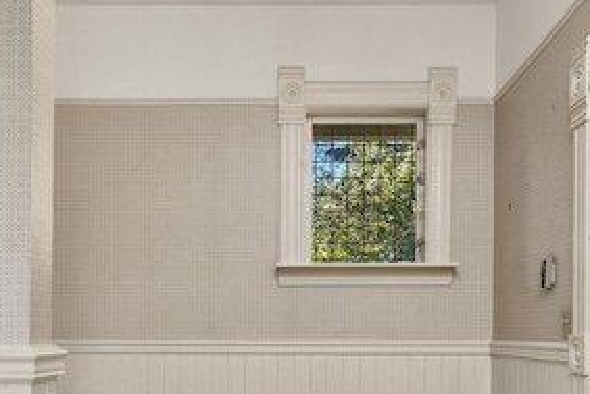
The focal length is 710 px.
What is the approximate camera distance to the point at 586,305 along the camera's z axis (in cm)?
251

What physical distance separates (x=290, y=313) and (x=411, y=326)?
64 centimetres

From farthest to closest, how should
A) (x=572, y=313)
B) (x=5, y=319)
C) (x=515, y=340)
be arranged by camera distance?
1. (x=515, y=340)
2. (x=572, y=313)
3. (x=5, y=319)

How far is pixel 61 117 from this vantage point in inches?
153

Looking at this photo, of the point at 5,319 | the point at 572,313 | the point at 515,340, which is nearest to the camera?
the point at 5,319

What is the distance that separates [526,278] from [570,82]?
0.94 metres

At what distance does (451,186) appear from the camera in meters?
3.82

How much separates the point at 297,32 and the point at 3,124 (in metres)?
2.39

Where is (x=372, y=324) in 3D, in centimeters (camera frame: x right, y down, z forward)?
(41, 68, 374)

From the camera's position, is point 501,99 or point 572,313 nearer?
point 572,313

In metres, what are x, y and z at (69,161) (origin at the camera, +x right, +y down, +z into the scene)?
(-1.21, -0.18, 3.87)

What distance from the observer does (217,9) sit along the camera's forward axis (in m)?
3.95

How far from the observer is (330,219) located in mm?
3900

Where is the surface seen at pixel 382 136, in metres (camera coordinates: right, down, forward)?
(0.48, -0.32, 4.00)

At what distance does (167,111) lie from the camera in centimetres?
390

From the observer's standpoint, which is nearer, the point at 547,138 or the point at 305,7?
the point at 547,138

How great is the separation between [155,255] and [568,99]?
2155 mm

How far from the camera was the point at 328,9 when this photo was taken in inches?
155

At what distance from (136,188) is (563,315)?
2240 mm

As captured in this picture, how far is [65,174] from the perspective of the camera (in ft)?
12.7

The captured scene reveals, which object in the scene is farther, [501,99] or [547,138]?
[501,99]

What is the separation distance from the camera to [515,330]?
11.0 feet

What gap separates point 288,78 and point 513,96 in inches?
45.1
